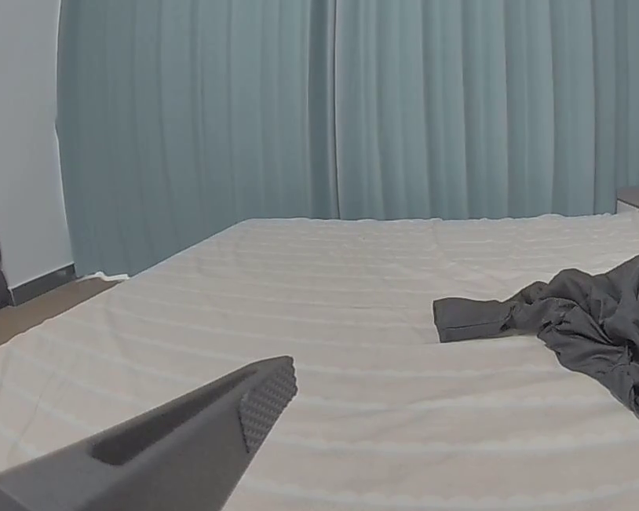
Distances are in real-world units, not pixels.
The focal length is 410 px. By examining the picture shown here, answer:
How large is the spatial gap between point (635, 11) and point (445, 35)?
930 millimetres

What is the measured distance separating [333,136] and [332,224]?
47.0 centimetres

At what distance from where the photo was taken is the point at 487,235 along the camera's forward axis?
123.1 cm

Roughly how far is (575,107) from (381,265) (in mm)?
1195

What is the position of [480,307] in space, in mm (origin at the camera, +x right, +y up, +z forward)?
(269, -98, 679)

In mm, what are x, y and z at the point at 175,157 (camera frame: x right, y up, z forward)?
(-737, 455, 2081)

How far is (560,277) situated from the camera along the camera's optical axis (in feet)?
1.895

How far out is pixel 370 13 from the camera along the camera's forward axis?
5.198ft

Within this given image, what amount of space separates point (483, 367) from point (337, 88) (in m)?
1.458

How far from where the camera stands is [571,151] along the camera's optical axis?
1.510 m

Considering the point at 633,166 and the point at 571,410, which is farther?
the point at 633,166

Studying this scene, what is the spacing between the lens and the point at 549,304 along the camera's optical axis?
574 mm

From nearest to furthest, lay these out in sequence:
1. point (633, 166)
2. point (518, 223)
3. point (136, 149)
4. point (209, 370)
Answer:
point (209, 370)
point (518, 223)
point (633, 166)
point (136, 149)

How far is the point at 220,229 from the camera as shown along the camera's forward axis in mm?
2109

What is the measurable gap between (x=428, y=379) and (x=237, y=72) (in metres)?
1.708

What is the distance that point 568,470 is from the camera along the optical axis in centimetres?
36.4

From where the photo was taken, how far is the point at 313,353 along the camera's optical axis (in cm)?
70.9

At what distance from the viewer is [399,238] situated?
130.6 centimetres

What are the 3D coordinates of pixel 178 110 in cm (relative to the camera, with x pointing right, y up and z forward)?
(-72.6, 67.0, 200.1)

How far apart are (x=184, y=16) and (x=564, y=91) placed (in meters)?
1.858

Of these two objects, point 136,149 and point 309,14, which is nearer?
point 309,14

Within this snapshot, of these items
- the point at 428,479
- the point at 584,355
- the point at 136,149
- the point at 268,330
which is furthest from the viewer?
the point at 136,149

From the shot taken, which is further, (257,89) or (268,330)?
(257,89)
